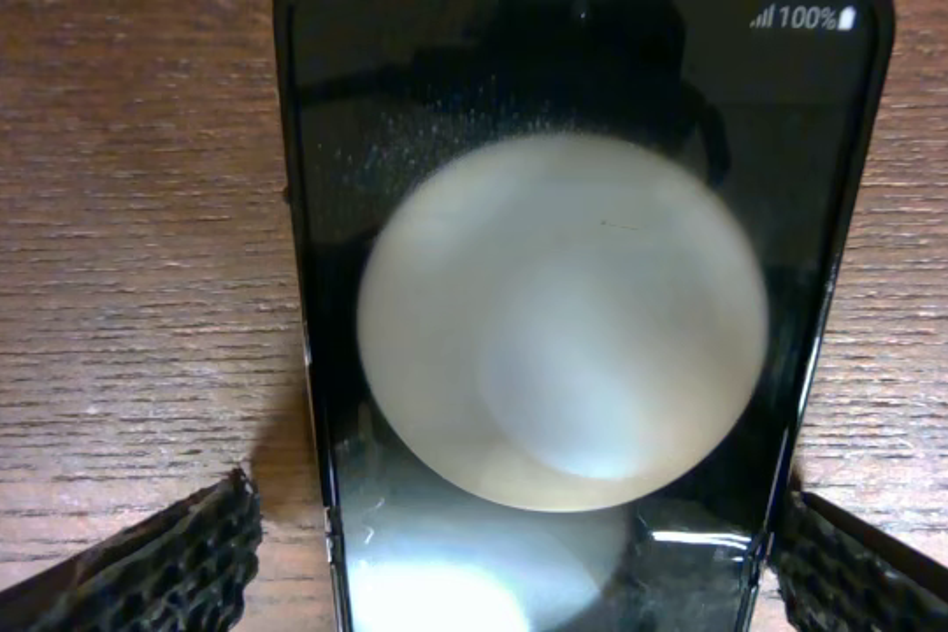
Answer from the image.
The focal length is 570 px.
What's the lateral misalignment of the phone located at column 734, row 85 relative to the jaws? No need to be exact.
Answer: Estimate: 3 centimeters to the right.
